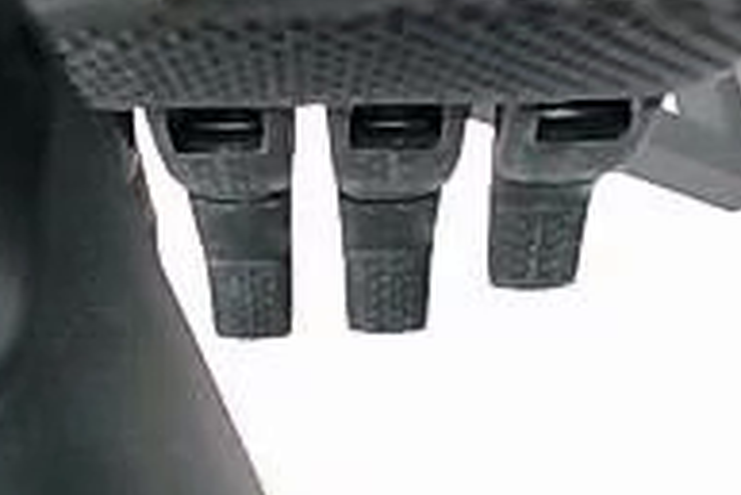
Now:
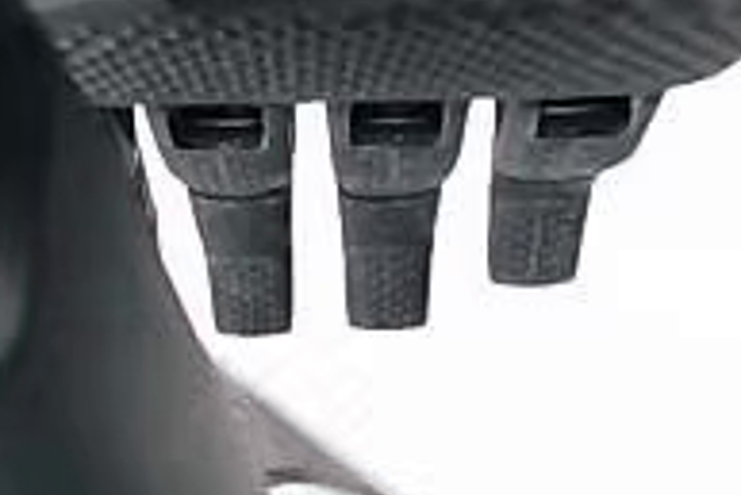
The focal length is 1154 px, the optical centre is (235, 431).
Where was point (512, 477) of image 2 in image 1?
out of view
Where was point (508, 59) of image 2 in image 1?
on the gripper
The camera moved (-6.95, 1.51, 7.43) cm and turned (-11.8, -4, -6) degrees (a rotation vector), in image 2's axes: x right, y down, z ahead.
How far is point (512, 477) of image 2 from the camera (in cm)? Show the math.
Match in image 1: out of view, so can't triangulate
Estimated depth ~ 80.6 cm
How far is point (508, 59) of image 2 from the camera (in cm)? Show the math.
Match in image 1: it moves with the camera, so can't triangulate
Estimated depth ~ 8.1 cm
